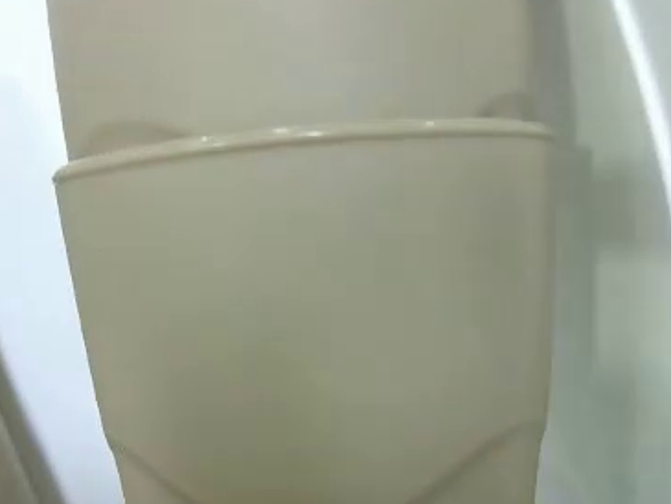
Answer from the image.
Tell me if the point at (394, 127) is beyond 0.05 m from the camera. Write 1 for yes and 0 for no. 1
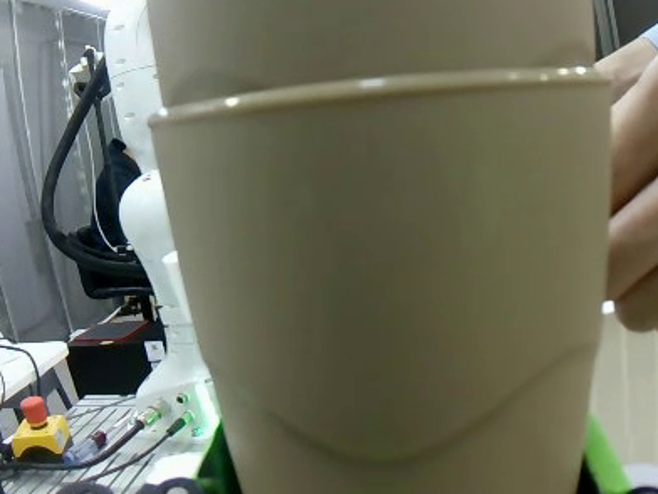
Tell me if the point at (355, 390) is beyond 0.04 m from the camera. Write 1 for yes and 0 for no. 1
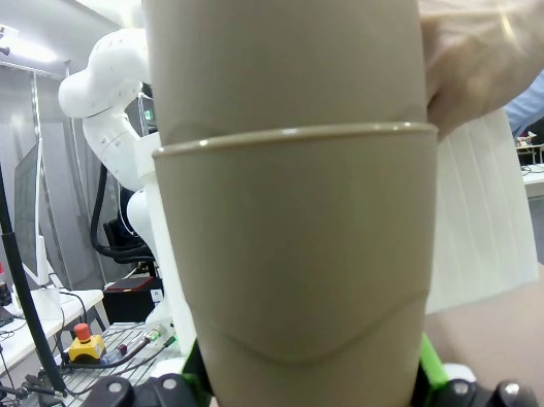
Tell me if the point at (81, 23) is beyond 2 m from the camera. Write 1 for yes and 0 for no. 1
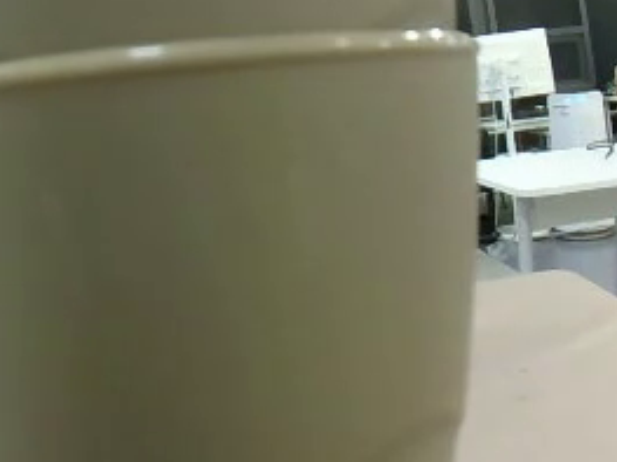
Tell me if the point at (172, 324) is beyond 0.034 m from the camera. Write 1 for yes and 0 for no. 1
